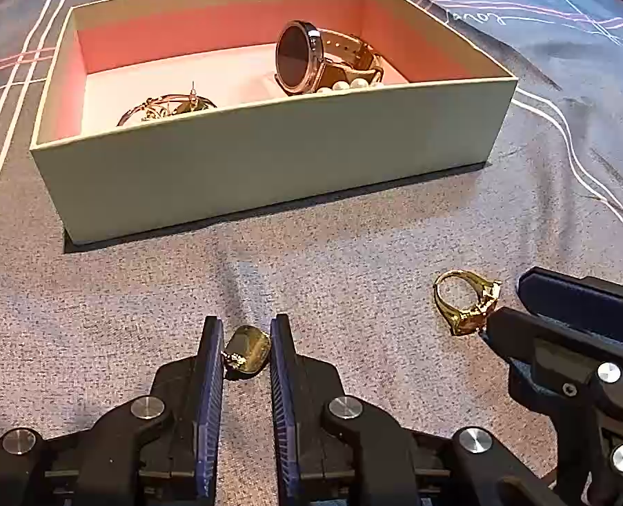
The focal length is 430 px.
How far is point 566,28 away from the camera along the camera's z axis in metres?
0.337

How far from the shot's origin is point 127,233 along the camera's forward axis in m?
0.149

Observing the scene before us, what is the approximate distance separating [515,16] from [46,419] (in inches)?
17.76

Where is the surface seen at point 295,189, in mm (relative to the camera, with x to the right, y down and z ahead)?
(-6, -25, 165)

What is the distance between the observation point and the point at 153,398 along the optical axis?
81mm

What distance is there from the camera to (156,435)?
7.4 cm

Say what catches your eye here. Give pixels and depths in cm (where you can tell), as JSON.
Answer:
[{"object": "watch", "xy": [305, 58], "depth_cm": 20.2}, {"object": "thin gold filigree bangle", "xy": [166, 108]}, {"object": "open pale-green box", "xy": [263, 148], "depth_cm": 14.3}, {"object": "gold ring", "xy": [465, 303]}]

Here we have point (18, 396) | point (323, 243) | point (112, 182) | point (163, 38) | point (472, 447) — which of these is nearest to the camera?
point (472, 447)

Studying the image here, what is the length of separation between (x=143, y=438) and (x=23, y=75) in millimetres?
261

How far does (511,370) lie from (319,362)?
0.246 feet

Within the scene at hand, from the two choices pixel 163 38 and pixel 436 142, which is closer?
pixel 436 142

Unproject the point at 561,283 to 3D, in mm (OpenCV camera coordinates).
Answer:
(90, 12, 133)

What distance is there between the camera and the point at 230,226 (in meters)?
0.158

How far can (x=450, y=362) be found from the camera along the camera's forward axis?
0.435 feet

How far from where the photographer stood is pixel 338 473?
0.069 metres

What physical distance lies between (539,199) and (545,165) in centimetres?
2.5

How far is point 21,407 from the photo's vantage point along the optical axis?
0.332 ft

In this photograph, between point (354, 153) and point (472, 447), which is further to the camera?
point (354, 153)
